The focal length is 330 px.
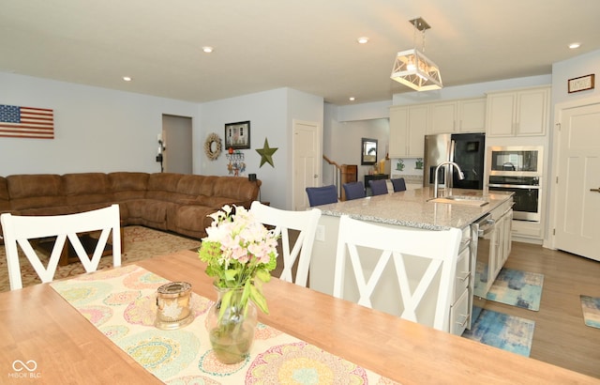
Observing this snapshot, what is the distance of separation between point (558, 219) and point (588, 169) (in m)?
0.79

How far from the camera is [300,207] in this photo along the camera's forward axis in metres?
6.53

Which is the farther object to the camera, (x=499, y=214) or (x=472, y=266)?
(x=499, y=214)

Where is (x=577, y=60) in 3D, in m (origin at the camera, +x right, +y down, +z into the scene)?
(3.59, -1.71, 4.28)

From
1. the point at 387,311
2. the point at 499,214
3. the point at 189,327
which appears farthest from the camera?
the point at 499,214

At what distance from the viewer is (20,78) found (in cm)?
527

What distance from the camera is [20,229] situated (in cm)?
137

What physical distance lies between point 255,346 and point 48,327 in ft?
1.94

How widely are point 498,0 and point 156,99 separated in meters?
6.32

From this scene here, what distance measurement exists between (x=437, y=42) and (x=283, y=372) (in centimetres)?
402

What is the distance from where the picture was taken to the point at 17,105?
526cm

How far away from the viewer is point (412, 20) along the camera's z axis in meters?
3.16

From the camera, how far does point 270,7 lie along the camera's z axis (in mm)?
2916

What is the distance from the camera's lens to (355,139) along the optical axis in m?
8.73

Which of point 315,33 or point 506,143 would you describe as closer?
point 315,33

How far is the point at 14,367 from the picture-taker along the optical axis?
731 millimetres

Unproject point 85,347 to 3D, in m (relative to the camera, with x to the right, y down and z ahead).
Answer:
(-0.53, 0.39, 0.82)

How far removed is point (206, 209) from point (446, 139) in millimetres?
4172

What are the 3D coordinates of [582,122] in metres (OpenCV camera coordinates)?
(3.59, -0.89, 4.19)

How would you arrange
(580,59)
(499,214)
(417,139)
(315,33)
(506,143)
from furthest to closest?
(417,139), (506,143), (580,59), (315,33), (499,214)

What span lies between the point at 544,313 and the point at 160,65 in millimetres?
5240

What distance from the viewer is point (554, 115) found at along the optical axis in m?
4.63

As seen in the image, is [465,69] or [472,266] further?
[465,69]
